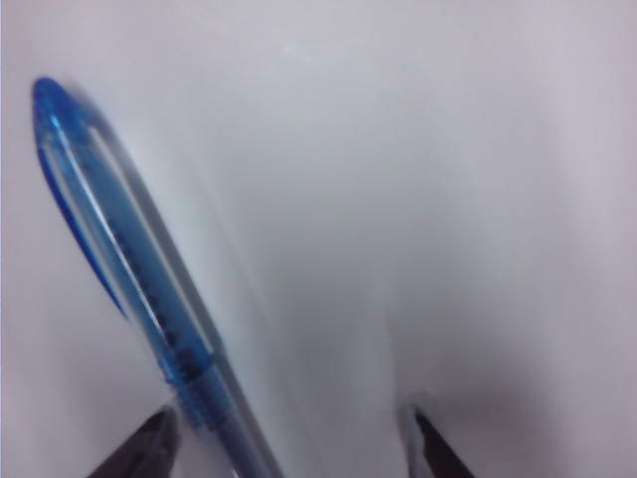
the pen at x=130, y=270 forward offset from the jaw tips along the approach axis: 0.020m
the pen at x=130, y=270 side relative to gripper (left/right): left
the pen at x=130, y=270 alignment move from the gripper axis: left 0.035m / up 0.022m
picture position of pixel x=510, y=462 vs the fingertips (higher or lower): lower
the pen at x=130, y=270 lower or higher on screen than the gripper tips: higher
